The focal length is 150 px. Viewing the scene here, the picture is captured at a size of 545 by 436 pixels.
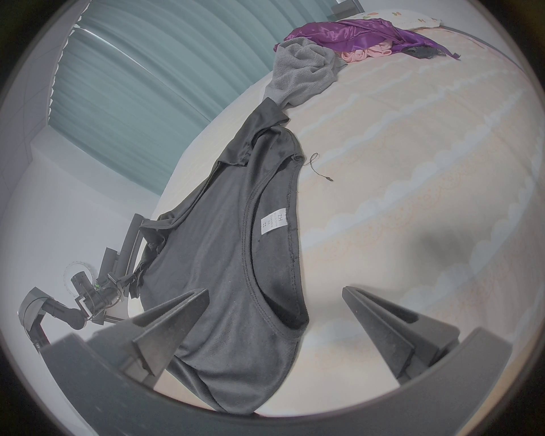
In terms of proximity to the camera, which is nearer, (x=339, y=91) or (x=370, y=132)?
(x=370, y=132)

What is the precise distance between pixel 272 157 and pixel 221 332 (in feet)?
0.768

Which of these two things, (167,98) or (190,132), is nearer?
(167,98)

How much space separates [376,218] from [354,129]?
0.114m

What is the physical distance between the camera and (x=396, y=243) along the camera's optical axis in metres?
0.083

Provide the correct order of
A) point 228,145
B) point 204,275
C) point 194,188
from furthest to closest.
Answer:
point 194,188, point 228,145, point 204,275

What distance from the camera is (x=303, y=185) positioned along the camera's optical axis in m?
0.155

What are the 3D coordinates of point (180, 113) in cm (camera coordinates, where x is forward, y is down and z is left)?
(116.7, -108.1, 95.5)

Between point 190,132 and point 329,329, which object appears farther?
point 190,132

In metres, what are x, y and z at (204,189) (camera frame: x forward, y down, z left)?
(0.311, -0.065, 0.153)

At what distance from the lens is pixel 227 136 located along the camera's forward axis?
43.5cm

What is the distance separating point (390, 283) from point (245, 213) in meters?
0.162

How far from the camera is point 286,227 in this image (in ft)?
0.462

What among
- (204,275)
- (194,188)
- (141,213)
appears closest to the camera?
(204,275)

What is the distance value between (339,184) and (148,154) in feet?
7.538

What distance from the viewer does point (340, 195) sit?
0.410ft

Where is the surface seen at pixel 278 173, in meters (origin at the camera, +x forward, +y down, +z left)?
(0.183, -0.057, -0.008)

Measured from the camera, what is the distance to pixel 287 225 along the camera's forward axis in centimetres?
14.1

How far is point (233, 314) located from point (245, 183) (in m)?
0.163

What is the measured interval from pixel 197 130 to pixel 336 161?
69.42 inches

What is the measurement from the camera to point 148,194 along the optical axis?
6.421 feet

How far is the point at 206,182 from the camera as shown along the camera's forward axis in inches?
12.11

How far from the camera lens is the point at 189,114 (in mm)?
1199
